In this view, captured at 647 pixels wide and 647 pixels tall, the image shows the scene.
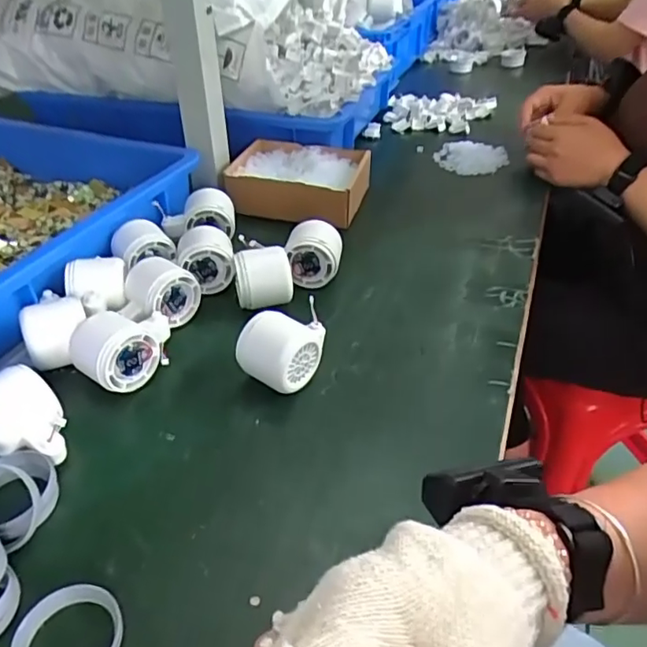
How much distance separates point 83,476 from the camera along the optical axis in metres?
0.439

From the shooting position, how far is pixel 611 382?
0.888m

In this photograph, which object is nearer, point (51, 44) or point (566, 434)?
point (51, 44)

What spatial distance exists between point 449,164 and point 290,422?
606 mm

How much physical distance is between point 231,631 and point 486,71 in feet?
5.681

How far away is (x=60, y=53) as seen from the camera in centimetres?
89.3

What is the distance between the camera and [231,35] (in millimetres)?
800

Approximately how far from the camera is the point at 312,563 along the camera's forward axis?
0.371m

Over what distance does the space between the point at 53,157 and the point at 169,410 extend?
564mm

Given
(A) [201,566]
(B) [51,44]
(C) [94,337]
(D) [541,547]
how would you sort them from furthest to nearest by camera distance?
(B) [51,44] > (C) [94,337] > (A) [201,566] > (D) [541,547]

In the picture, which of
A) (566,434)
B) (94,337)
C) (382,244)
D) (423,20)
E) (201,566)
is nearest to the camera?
(201,566)

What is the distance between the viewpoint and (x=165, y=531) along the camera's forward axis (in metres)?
0.391

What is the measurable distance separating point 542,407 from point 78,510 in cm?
82.5

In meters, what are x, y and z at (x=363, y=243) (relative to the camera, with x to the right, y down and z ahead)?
(0.049, -0.099, 0.705)

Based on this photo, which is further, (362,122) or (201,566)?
(362,122)

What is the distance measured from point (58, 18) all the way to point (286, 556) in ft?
2.848

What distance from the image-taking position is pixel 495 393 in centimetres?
49.3

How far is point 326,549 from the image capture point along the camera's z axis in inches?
15.01

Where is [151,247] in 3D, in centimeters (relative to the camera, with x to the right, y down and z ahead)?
(-18.2, -8.0, 60.5)

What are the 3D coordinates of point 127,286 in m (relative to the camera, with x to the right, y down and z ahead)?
(-0.190, -0.036, 0.556)

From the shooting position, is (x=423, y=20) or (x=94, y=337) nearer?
(x=94, y=337)

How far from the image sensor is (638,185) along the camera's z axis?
74.3 centimetres

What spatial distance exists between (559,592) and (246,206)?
0.611m
